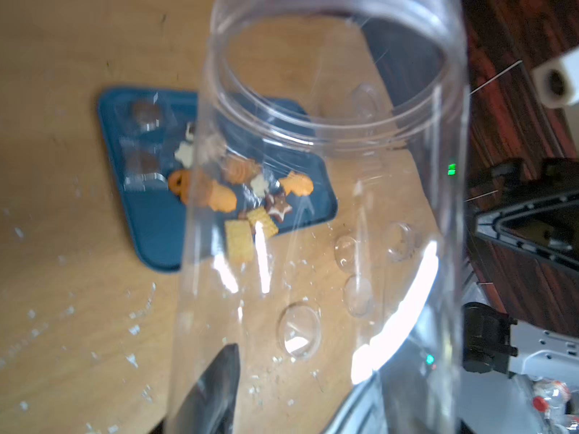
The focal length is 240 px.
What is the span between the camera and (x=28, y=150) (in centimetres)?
26.1

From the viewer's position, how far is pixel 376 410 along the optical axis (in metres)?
0.374

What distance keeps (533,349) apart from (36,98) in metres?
0.680

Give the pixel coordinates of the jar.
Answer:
(326, 187)

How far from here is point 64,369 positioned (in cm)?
23.2

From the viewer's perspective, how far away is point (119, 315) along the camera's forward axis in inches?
10.26

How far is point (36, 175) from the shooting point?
259mm

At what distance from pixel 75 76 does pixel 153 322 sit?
276 millimetres

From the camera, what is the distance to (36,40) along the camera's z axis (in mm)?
290

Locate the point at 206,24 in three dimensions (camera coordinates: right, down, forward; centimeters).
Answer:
(-13.5, -29.7, 41.6)

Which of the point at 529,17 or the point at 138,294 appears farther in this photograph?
the point at 529,17

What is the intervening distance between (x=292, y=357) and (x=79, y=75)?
419 mm

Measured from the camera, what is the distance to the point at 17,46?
0.919 feet

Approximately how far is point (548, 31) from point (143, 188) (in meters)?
0.754

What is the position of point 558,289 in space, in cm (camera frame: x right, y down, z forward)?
(62.6, 15.8, 51.6)

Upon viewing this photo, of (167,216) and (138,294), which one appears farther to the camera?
(167,216)

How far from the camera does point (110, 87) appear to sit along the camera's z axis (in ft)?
1.032

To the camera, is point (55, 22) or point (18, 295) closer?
point (18, 295)
